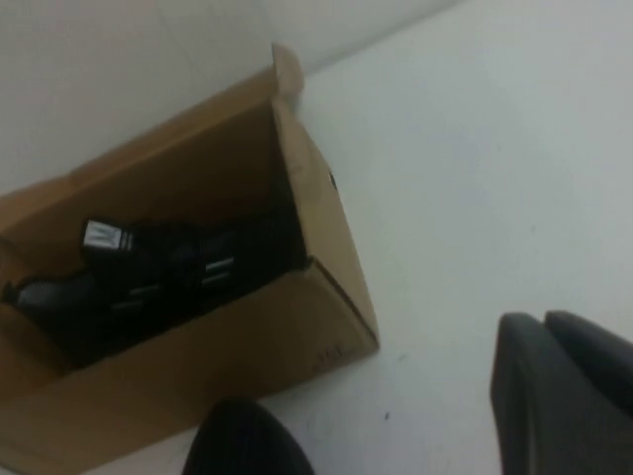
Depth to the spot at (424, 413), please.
roughly 16.1 inches
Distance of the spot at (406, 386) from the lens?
roughly 16.8 inches
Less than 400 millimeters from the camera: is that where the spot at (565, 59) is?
no
